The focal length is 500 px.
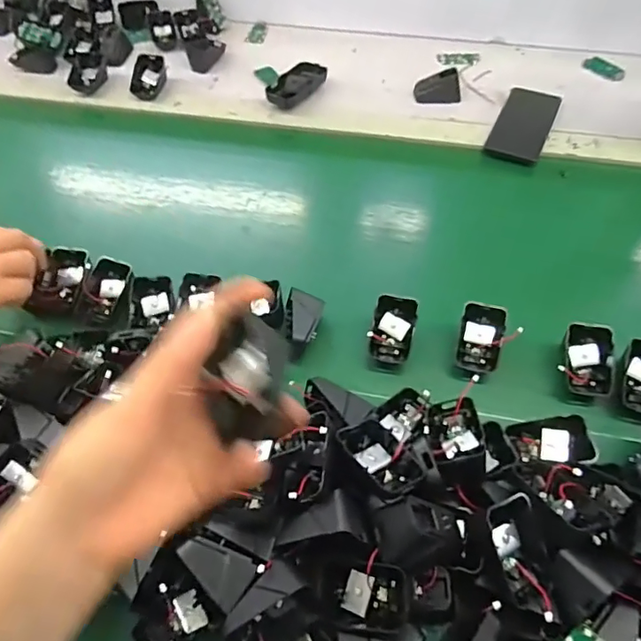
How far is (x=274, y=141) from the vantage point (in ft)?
2.68

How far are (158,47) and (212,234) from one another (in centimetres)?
44.1

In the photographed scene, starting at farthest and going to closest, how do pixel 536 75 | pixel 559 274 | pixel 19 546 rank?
pixel 536 75 → pixel 559 274 → pixel 19 546

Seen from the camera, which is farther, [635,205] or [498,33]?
[498,33]

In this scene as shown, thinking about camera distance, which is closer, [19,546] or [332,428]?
[19,546]

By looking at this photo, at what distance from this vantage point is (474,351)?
514 millimetres

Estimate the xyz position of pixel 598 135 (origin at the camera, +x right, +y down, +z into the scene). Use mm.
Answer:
(398, -264, 718)

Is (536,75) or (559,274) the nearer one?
(559,274)

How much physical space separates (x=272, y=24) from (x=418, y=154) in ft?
1.39

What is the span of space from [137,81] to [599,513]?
2.697 ft

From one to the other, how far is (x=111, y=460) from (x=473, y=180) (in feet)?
2.15

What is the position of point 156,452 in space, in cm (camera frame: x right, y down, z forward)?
(-7.9, 6.3, 24.1)

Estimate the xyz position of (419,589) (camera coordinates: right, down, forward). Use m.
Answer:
(0.076, 0.206, 0.385)

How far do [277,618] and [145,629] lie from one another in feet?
0.33

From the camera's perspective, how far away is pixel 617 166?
64.5 centimetres

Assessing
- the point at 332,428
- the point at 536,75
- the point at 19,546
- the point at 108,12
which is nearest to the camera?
the point at 19,546

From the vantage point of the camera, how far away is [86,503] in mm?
224

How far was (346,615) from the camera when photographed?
0.37 metres

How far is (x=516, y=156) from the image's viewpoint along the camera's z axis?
69.1cm

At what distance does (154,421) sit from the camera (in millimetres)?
236

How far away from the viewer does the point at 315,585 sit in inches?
15.03

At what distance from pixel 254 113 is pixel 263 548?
622mm

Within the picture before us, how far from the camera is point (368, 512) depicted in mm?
393
